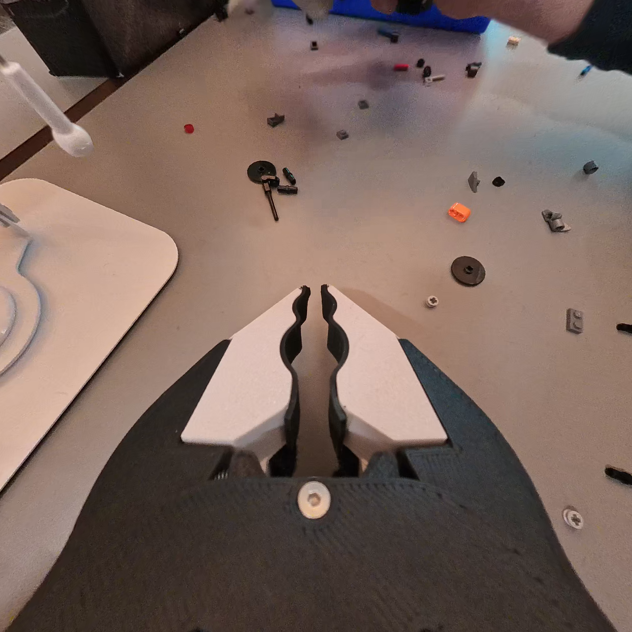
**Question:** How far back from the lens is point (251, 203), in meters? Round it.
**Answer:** 0.21

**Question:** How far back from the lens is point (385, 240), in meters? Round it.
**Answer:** 0.20

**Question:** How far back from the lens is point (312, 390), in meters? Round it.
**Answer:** 0.16

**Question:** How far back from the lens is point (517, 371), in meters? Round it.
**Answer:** 0.17

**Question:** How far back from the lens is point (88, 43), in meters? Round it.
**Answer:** 0.25

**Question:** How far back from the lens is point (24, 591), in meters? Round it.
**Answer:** 0.12

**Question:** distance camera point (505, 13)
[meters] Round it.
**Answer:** 0.20

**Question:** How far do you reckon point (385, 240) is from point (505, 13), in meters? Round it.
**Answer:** 0.19

